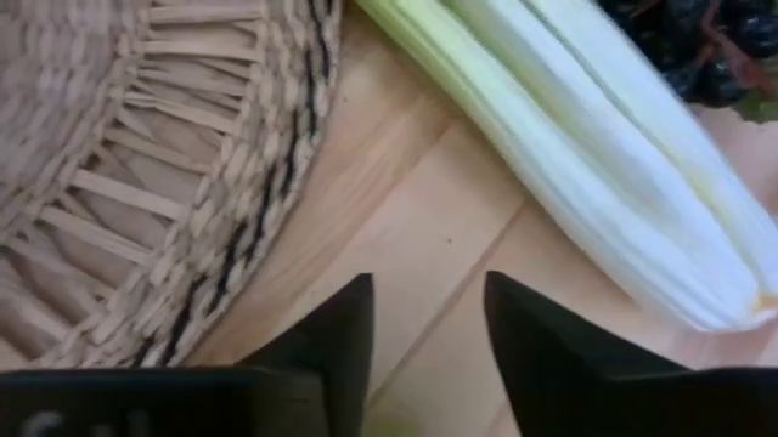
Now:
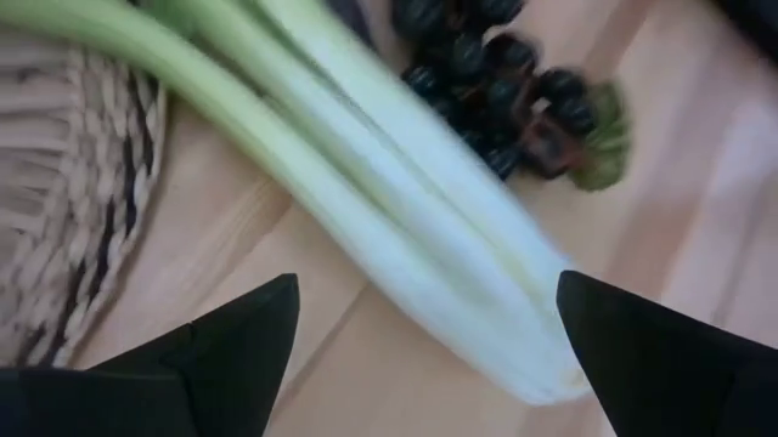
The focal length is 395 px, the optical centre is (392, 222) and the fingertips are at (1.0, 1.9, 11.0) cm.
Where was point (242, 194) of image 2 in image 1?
[409, 107]
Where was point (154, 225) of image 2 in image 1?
[330, 132]
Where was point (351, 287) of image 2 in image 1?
[509, 204]
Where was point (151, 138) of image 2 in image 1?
[328, 50]
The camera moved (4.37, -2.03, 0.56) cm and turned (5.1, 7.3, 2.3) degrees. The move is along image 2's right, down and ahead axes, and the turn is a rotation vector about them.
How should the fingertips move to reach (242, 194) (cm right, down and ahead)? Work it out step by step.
Same point in image 1: (409, 107)
Lens distortion: small
With the camera's turn undone = (409, 107) rotated by (-5.1, -7.3, -2.3) degrees = (355, 144)
Disparity in x = 355 − 242 = 113 px
Pixels from centre = 355 − 392 = -37 px
Depth = (focal length × move right − pixels from centre × move ahead) ÷ disparity = (395 × 4.37 − (-37) × 0.56) ÷ 113 = (1726.15 − (-20.72)) ÷ 113 = 1746.87 ÷ 113 = 15.5 cm
Right of the camera = (x − centre x) × depth ÷ focal length = (242 − 392) × 15.5 ÷ 395 = -5.9 cm
Down from the camera = (y − centre y) × depth ÷ focal length = (194 − 222) × 15.5 ÷ 395 = -1.1 cm
Offset = (right, down, depth) − fingertips = (-5.9, -1.1, 15.5) − (1.0, 1.9, 11.0) = (-6.9, -3.0, 4.5) cm
Between the fingers? no
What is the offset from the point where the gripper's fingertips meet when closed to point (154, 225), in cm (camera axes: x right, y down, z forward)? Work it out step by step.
Same point in image 1: (330, 132)
Lens distortion: small
With the camera's turn undone = (330, 132) rotated by (-5.1, -7.3, -2.3) degrees = (276, 170)
Disparity in x = 276 − 154 = 122 px
Pixels from centre = 276 − 392 = -116 px
Depth = (focal length × move right − pixels from centre × move ahead) ÷ disparity = (395 × 4.37 − (-116) × 0.56) ÷ 122 = (1726.15 − (-64.96)) ÷ 122 = 1791.11 ÷ 122 = 14.7 cm
Right of the camera = (x − centre x) × depth ÷ focal length = (154 − 392) × 14.7 ÷ 395 = -8.9 cm
Down from the camera = (y − centre y) × depth ÷ focal length = (225 − 222) × 14.7 ÷ 395 = 0.1 cm
Offset = (right, down, depth) − fingertips = (-8.9, 0.1, 14.7) − (1.0, 1.9, 11.0) = (-9.9, -1.8, 3.7) cm
Between the fingers? no
